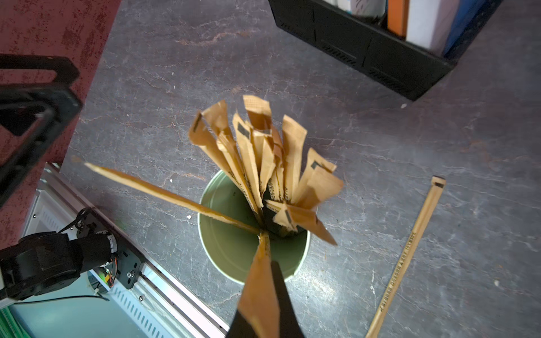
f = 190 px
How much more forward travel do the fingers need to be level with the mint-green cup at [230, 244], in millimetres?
84mm
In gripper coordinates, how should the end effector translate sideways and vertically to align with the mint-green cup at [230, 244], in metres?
left: 0.041m, then down: 0.073m
